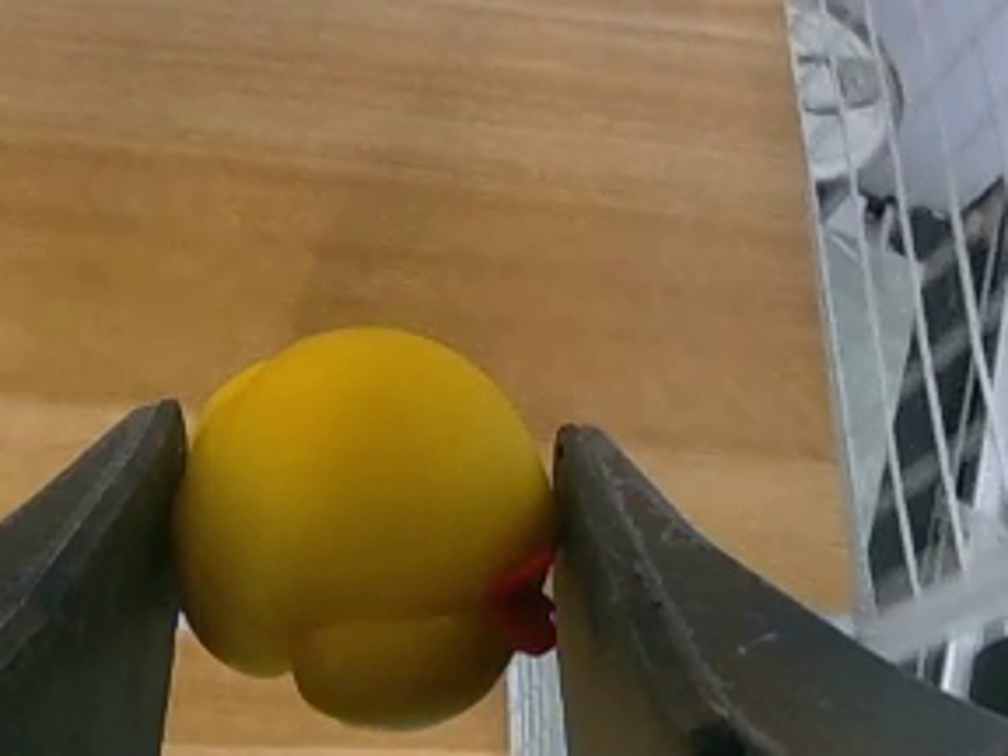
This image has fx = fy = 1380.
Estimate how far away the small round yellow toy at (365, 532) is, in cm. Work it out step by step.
Physical size ≈ 4.0 cm
Edges: (365, 330), (365, 722)
Size in the image = 722 − 330 = 392 px
Depth = focal length × physical size / size in the image = 1380 × 4.0 / 392 = 14.1 cm
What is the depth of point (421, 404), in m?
0.14
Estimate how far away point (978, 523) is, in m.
0.48
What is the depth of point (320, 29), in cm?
22.1
